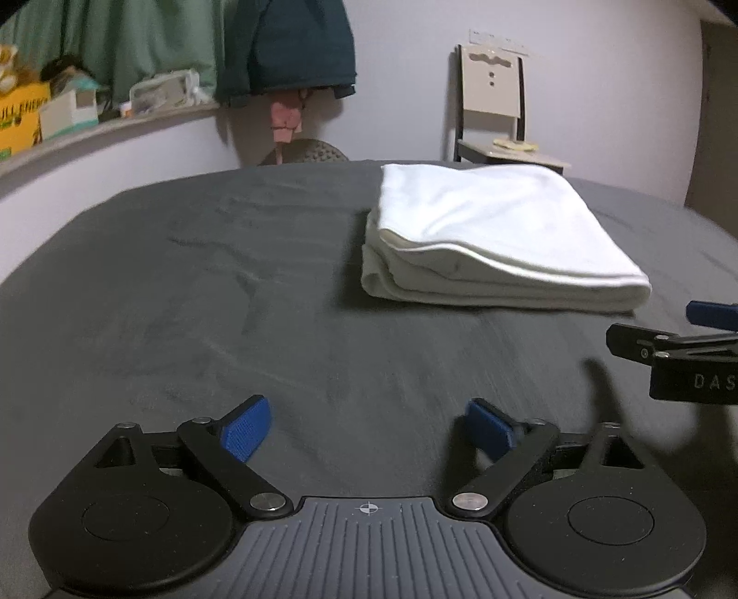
What's the distance from my viewpoint to the cream chair located at column 498, row 115?
=> approximately 148.2 centimeters
In this image, is the white garment located at column 498, row 235 over 47 centimeters away from the camera? Yes or no?
=> no
What is the depth value of the dark grey bed sheet located at column 208, row 286?
=> approximately 24.2 centimeters
Can you see whether the dark teal jacket located at column 286, row 46 or pixel column 374, row 57 is farther from the camera?
=> pixel column 374, row 57
How much distance separates the camera from pixel column 450, row 217?
=> approximately 22.1 centimeters
